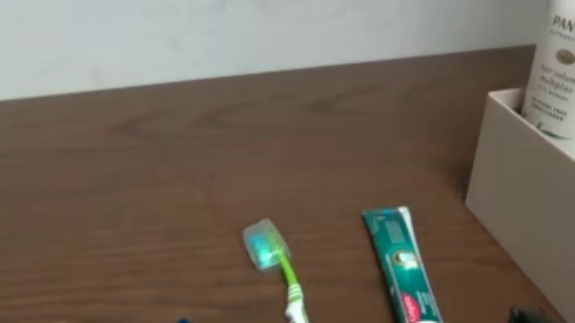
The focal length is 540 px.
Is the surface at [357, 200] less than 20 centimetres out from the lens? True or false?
false

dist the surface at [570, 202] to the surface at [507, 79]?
Just about 33.7 centimetres.

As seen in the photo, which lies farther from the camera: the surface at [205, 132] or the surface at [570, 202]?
The surface at [205, 132] lies farther out.

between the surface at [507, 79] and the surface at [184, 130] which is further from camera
The surface at [507, 79] lies farther out.

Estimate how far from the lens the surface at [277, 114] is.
Approximately 54.9 centimetres.

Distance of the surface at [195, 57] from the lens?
Approximately 61.2 centimetres.

